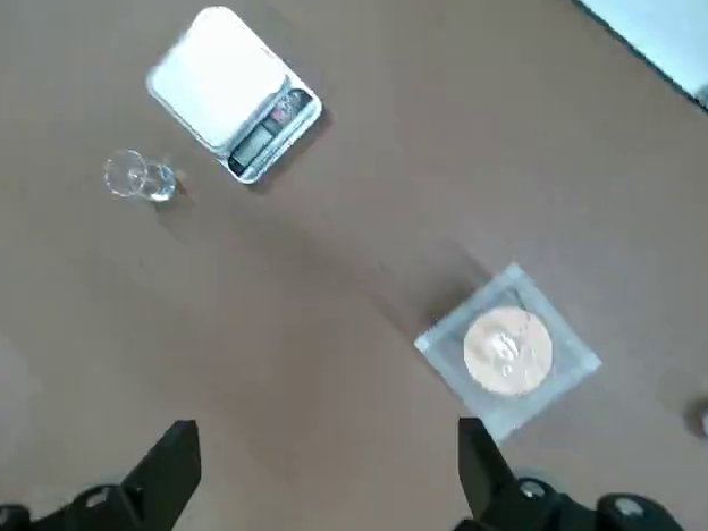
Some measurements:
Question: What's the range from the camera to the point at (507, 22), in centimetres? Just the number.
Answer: 54.4

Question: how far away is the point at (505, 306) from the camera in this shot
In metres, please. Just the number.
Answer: 0.422

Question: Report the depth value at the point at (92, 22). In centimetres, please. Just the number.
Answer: 62.7

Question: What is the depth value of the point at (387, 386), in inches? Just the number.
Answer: 22.2

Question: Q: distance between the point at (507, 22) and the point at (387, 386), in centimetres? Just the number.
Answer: 48.3

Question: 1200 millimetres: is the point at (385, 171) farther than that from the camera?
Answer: no

